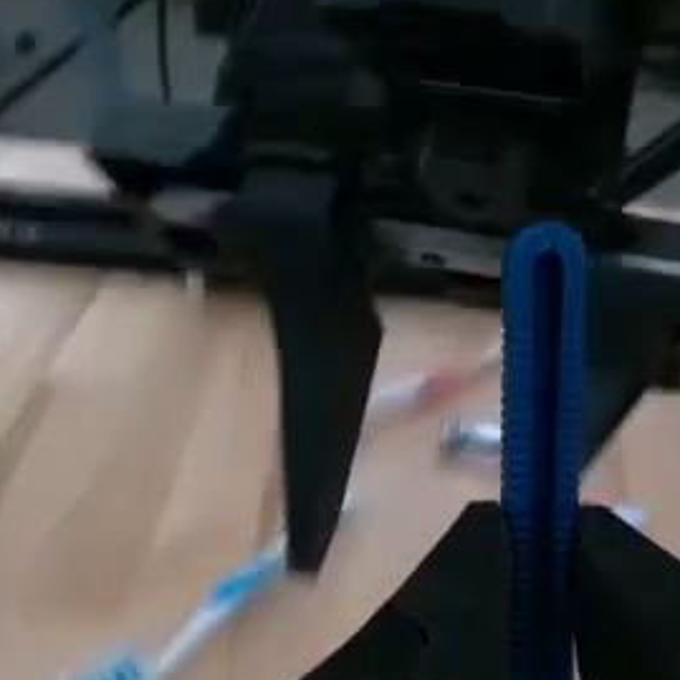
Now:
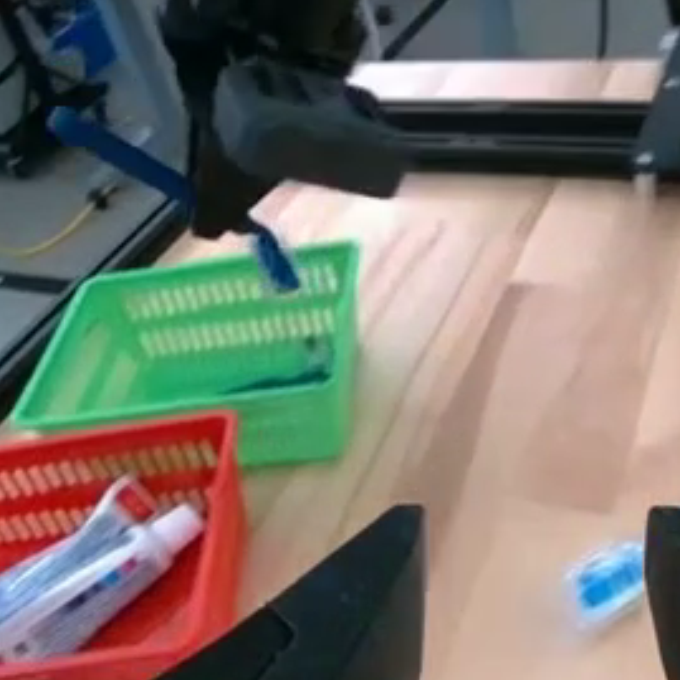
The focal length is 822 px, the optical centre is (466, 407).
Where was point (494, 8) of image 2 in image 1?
[105, 78]
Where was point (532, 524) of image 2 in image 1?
[31, 641]
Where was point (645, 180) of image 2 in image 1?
[196, 277]
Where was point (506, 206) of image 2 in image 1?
[48, 298]
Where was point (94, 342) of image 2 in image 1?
out of view
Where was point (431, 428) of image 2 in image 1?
out of view
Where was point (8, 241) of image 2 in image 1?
out of view
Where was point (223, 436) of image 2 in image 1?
out of view
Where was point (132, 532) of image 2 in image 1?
out of view
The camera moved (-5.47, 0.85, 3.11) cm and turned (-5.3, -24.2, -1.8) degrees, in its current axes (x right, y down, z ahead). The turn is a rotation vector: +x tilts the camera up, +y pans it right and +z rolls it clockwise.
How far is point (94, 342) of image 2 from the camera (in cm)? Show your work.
In image 1: out of view, so can't triangulate
Estimated depth ≈ 42.9 cm
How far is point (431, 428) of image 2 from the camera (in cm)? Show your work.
In image 1: out of view, so can't triangulate
Estimated depth ≈ 40.0 cm
